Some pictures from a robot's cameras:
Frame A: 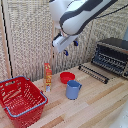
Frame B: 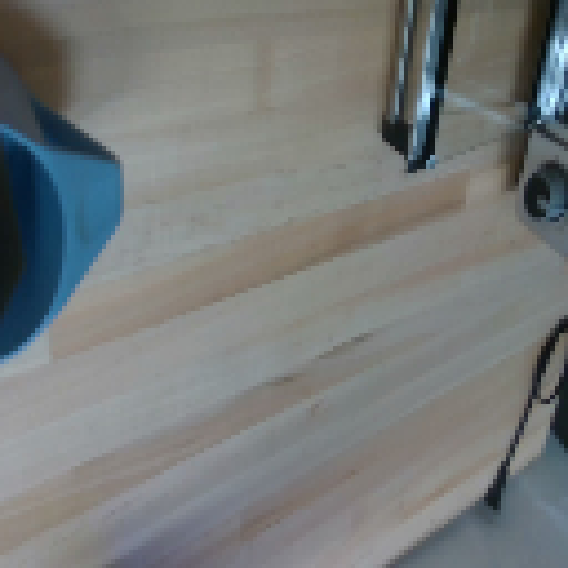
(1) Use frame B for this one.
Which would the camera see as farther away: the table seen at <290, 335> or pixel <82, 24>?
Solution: the table seen at <290, 335>
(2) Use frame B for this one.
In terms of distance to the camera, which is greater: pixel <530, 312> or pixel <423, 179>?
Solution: pixel <530, 312>
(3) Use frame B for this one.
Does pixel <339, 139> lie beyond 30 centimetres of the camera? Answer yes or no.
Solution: yes
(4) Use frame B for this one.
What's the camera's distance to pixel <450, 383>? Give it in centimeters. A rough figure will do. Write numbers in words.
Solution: sixty-six centimetres
